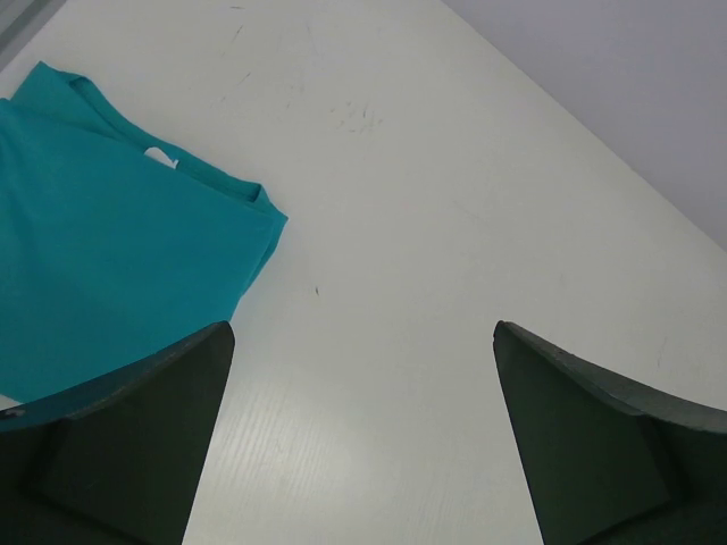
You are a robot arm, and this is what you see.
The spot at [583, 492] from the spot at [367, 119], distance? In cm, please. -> 44.2 centimeters
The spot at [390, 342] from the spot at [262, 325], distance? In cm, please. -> 12.5 centimeters
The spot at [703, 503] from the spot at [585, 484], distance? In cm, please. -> 3.1 centimeters
